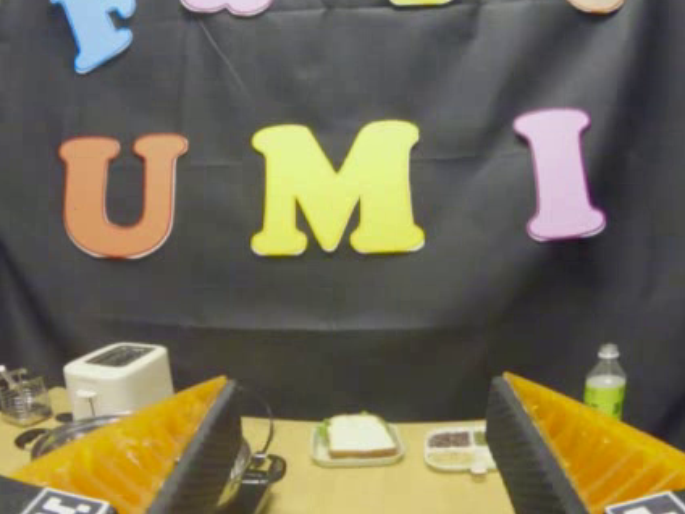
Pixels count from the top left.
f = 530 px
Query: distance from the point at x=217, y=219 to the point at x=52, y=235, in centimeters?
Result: roughly 39.6 cm
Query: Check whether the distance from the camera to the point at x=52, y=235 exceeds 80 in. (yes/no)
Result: No
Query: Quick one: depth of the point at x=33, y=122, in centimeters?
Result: Depth: 103.8 cm.
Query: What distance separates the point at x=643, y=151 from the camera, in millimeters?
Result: I'd say 987 mm.
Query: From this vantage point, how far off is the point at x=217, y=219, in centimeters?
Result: Estimated at 110.5 cm.
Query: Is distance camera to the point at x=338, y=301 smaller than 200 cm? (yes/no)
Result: Yes
